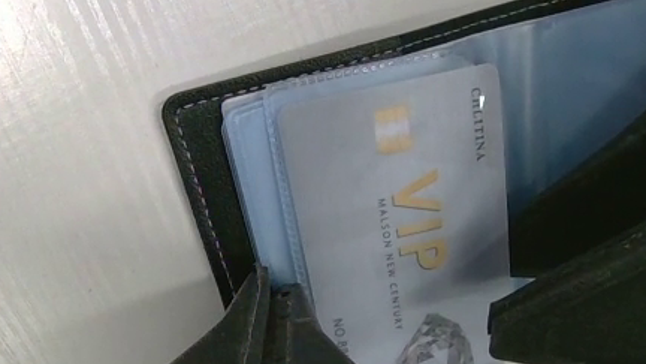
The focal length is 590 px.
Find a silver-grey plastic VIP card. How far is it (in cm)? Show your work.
Position in the image: (395, 164)
Endpoints: (305, 259), (506, 217)
Size in the image = √((506 - 305)² + (259 - 217)²) = 205 px
Physical size ≈ 5.4 cm
Distance from the camera = focal length · physical size / size in the image = 590 · 5.4 / 205 = 15.5 cm
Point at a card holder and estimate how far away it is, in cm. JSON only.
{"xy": [192, 111], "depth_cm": 13.6}
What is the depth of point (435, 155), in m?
0.14
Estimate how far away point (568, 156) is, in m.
0.16
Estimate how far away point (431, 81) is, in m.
0.14
